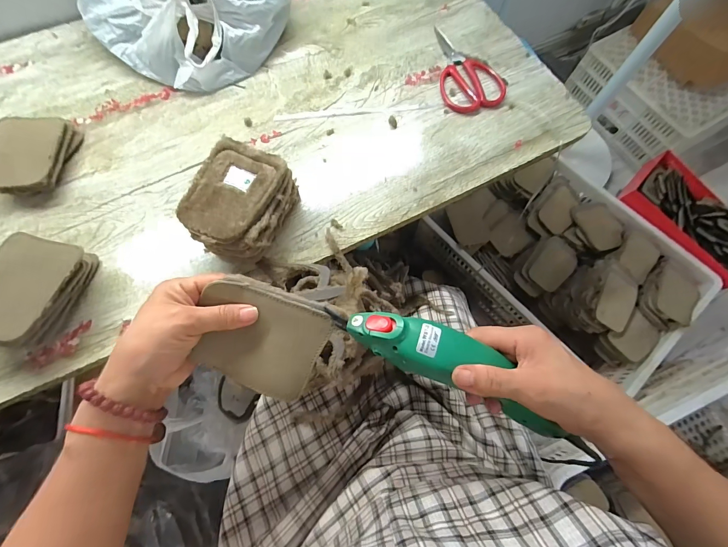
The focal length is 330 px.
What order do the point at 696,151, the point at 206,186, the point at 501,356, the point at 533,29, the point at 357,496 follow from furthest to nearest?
the point at 533,29 → the point at 696,151 → the point at 206,186 → the point at 357,496 → the point at 501,356

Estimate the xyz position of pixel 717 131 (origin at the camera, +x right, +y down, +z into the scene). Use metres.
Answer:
(1.249, -0.500, 1.176)

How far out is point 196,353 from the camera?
10.80 inches

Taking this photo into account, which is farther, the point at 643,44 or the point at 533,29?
the point at 533,29

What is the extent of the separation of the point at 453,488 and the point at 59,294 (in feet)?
1.464

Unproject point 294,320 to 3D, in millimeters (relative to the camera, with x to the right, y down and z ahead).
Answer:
(-60, 40, 285)

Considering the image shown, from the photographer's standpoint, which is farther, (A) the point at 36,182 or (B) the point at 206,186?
(A) the point at 36,182

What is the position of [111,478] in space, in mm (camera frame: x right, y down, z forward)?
(-179, 145, 236)

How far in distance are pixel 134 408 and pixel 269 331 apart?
0.107 meters

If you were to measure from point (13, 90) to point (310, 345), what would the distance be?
26.46 inches

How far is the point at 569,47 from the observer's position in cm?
133.9

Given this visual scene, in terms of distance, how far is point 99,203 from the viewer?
1.515ft

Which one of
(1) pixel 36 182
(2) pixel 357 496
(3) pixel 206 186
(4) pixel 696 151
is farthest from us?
(4) pixel 696 151

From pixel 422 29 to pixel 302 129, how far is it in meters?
0.302

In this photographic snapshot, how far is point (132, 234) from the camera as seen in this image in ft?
1.462

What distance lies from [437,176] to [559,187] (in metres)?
0.572

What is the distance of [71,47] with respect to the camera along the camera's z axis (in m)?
0.568

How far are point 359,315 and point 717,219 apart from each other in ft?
3.322

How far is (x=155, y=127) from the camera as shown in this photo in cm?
50.8

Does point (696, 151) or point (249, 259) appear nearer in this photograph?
point (249, 259)

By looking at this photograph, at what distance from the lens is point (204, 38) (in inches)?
19.95

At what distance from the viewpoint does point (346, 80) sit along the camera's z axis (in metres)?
0.546

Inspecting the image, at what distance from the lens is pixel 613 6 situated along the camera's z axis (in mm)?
1289
